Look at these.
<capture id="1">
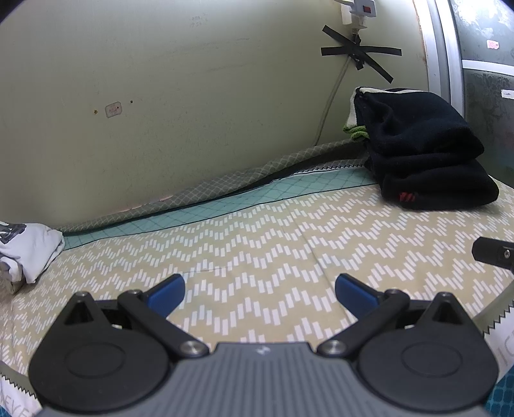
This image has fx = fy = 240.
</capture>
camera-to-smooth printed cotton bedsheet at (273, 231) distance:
29.5 cm
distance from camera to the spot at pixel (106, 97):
35.9 cm
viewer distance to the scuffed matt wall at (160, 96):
38.8 cm
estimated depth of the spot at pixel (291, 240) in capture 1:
27.2 cm
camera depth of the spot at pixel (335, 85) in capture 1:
43.6 cm
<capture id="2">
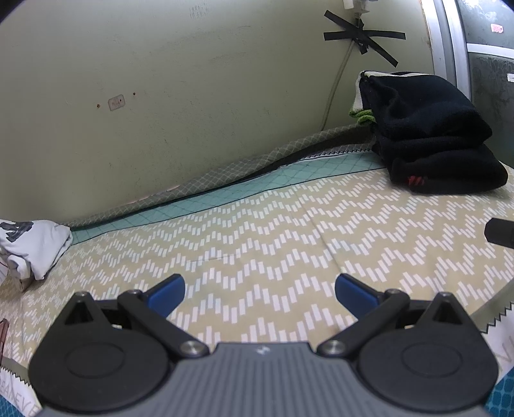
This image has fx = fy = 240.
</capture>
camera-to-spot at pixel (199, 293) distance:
20.7 cm
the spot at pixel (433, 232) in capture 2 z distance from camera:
20.2 cm
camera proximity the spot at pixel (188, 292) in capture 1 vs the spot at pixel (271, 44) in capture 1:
the spot at pixel (188, 292) in capture 1
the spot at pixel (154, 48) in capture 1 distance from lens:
33.9 cm
